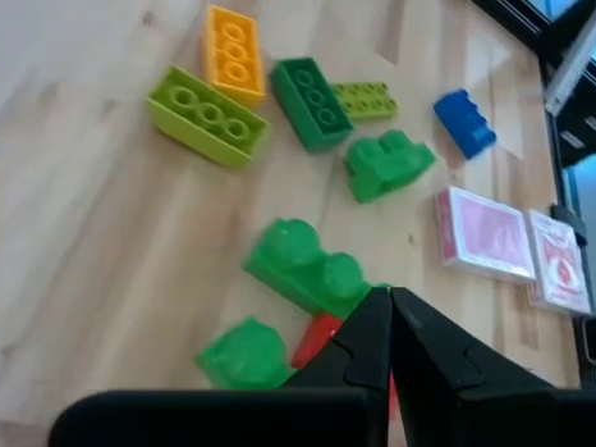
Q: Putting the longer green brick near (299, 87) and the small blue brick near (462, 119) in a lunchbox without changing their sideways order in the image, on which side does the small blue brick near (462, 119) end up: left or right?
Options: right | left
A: right
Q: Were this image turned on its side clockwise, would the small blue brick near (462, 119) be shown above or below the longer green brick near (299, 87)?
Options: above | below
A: below
